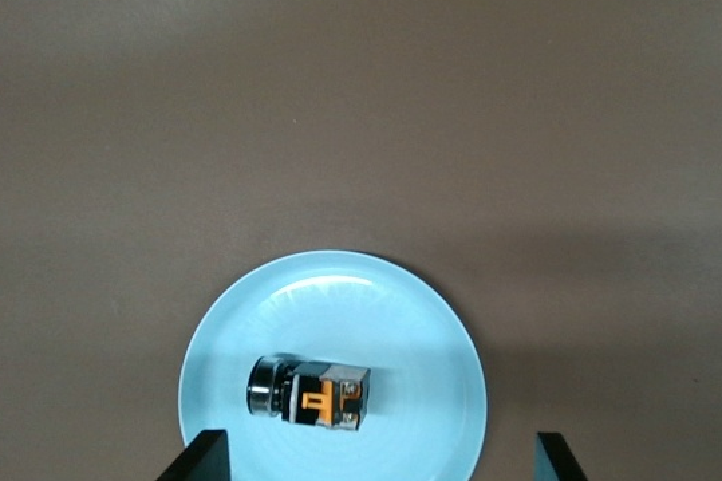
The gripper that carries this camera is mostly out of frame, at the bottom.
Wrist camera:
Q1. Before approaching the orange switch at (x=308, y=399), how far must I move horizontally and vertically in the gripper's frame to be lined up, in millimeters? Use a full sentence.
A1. The gripper should go 49 mm to the left and 25 mm down.

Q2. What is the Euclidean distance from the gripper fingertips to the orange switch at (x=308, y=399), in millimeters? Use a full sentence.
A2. From the end effector fingertips to the orange switch at (x=308, y=399) it is 136 mm.

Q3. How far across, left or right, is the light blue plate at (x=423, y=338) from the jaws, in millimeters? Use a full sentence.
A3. The lateral move that lines the hand up with the light blue plate at (x=423, y=338) is 16 mm to the right.

